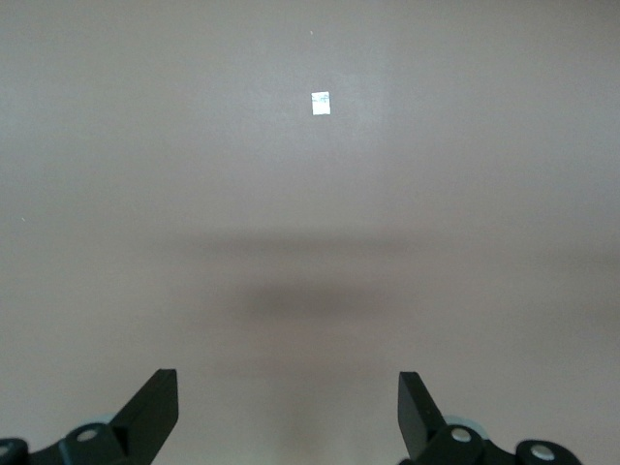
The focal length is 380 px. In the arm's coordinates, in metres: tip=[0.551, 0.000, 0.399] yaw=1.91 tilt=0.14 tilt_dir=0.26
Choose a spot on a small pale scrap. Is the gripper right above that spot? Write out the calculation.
Small pale scrap: at (320, 97)
Spot straight below the gripper: (308, 217)
Offset right in the picture ≈ 0.019 m
Offset up in the picture ≈ 0.169 m
Picture right, in the arm's axes = (cos(yaw), sin(yaw)) = (cos(1.91), sin(1.91)) = (-0.333, 0.943)
Picture up, in the arm's axes = (-sin(yaw), cos(yaw)) = (-0.943, -0.333)
Move = offset right × picture right + offset up × picture up = 0.019 × (-0.333, 0.943) + 0.169 × (-0.943, -0.333) = (-0.166, -0.038) m
Goal = tip + move = (0.551, 0.000) + (-0.166, -0.038) = (0.385, -0.038) m
Distance to move = √((-0.166)² + (-0.038)²) = 0.170 m
Lined up (within 0.02 m)? 0.170 ≥ 0.02, so no
